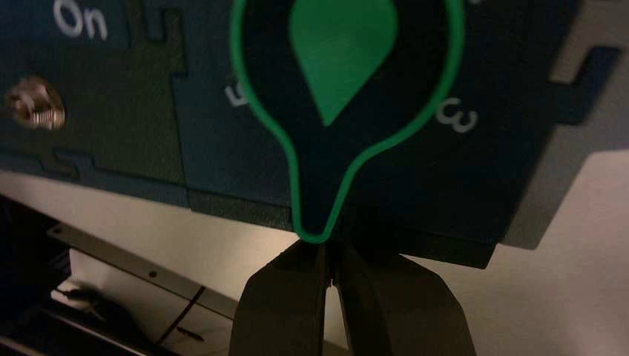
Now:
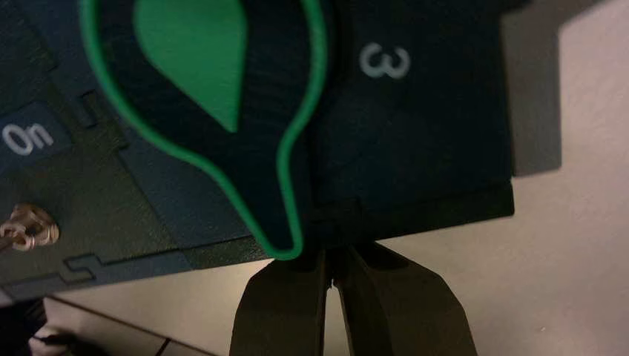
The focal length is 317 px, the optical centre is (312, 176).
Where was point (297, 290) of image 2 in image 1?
on the gripper
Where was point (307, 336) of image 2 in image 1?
on the gripper
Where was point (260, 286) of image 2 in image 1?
on the gripper
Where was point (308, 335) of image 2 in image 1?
on the gripper
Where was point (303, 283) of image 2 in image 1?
on the gripper
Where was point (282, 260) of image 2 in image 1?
on the gripper
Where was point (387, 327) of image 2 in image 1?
on the gripper
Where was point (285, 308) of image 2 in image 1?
on the gripper
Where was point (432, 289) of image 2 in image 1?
on the gripper
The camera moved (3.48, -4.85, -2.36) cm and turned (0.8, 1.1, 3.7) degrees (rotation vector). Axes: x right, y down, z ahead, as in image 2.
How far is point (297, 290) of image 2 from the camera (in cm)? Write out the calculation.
Match in image 1: it moves with the camera, so can't triangulate
Depth by eye ≈ 7.8 cm
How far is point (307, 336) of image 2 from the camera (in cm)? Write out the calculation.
Match in image 1: it moves with the camera, so can't triangulate
Depth by eye ≈ 6.9 cm
